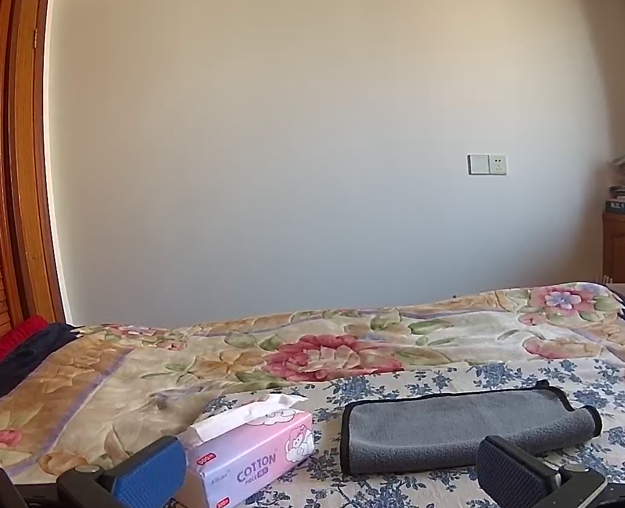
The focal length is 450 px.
the grey towel @ <458, 425> z-depth (metres): 0.50
farther from lens, the pink tissue box @ <248, 462> or the floral bedspread @ <330, 352>: floral bedspread
depth reading for pixel <140, 266> (metres): 1.92
depth to pixel <577, 15> (metres): 1.71
distance camera to pixel <422, 148> (metres): 1.83
